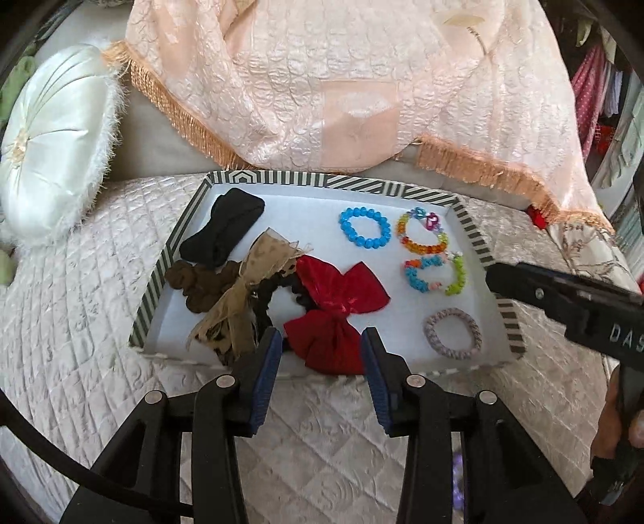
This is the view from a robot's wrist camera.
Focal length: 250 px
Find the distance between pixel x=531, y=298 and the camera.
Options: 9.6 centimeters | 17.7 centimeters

9.6 centimeters

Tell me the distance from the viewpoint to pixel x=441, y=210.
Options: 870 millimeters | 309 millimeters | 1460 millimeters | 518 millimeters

309 millimeters

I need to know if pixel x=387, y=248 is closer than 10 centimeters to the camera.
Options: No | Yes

No

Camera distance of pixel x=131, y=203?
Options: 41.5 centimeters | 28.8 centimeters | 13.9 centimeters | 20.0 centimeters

28.8 centimeters

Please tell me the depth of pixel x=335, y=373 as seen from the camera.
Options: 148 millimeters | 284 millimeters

148 millimeters

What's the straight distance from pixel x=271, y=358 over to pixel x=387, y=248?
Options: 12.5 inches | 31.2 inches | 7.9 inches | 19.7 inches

7.9 inches

